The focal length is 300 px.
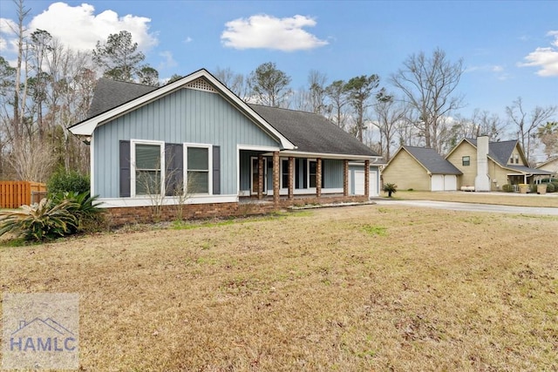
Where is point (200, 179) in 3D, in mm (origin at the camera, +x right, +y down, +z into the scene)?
(-2743, -245, 10656)

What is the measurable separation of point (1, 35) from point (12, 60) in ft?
6.24

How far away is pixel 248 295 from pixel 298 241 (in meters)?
3.23

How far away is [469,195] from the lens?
2669 cm

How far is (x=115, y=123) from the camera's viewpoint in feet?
30.1

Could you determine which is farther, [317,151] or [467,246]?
[317,151]

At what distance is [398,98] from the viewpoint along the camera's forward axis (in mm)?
42812

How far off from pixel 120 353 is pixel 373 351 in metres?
2.32

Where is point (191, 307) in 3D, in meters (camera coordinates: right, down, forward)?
(-1.07, 1.48, 3.70)

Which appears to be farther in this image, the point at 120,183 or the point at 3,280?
the point at 120,183

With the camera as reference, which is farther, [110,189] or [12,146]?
[12,146]

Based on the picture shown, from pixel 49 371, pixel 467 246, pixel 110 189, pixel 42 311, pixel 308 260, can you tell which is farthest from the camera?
pixel 110 189

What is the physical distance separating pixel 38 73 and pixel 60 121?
16.4ft

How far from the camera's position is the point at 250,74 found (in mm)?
33531

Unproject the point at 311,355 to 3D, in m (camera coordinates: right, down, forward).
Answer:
(0.30, 1.54, 2.77)

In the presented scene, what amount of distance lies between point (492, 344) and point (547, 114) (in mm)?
60723

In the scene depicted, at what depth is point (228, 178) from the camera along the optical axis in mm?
11250

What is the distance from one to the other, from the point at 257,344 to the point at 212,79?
31.2 ft

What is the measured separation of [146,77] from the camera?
29016 millimetres

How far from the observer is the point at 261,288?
4.34 metres

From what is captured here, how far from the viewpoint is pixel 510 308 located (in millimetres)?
3836

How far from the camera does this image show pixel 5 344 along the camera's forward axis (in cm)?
286

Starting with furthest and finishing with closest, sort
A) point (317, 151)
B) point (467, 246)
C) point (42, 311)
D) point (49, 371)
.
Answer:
point (317, 151) > point (467, 246) > point (42, 311) > point (49, 371)
